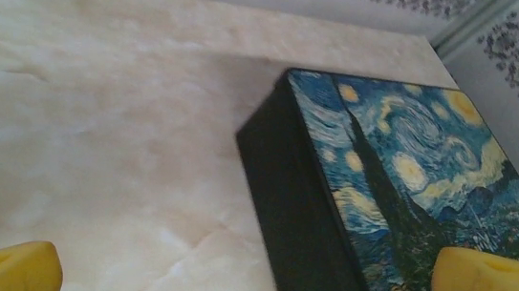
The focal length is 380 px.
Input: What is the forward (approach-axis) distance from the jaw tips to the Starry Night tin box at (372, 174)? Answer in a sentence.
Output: The approach-axis offset between the TCP and the Starry Night tin box is 14.7 centimetres.
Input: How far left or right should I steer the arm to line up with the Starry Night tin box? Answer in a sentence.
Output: To be in line with the Starry Night tin box, the fingertips should slide 8.5 centimetres to the right.
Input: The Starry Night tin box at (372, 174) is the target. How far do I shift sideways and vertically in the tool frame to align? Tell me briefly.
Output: Go 8.5 centimetres to the right and 6.9 centimetres down.
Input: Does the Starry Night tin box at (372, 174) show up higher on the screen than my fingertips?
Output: Yes.
